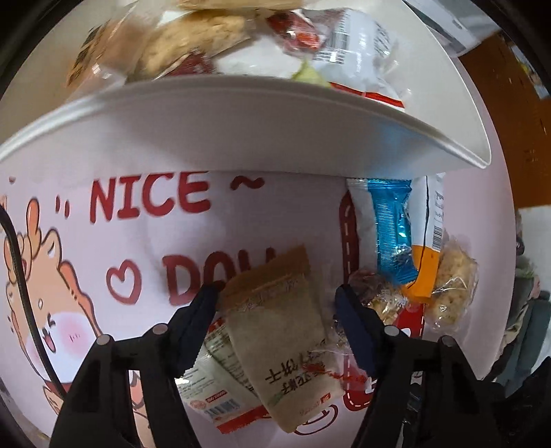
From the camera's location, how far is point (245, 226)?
12.2 cm

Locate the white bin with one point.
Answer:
(241, 138)

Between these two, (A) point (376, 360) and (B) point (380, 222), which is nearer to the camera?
(A) point (376, 360)

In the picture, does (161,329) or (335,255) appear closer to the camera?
(161,329)

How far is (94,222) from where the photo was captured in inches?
4.02

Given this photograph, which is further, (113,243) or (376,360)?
(113,243)

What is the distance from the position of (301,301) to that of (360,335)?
48mm

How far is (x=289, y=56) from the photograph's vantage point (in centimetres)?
13.0

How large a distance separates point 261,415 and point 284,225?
0.135 m

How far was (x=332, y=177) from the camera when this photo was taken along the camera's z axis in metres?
0.134

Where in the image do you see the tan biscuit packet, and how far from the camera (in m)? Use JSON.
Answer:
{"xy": [282, 331], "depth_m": 0.115}

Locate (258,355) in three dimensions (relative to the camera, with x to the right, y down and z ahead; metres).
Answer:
(-0.009, 0.071, 0.109)

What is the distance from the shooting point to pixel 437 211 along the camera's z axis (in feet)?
0.435

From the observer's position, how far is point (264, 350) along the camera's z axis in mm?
110

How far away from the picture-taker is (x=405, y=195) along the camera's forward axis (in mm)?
132

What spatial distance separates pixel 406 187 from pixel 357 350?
11.9 centimetres

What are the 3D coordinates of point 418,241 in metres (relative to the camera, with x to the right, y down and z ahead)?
(0.109, 0.006, 0.133)

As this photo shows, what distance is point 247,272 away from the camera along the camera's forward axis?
121mm

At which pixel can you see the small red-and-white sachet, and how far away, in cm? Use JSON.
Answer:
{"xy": [210, 389], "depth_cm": 10.3}

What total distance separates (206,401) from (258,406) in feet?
0.116
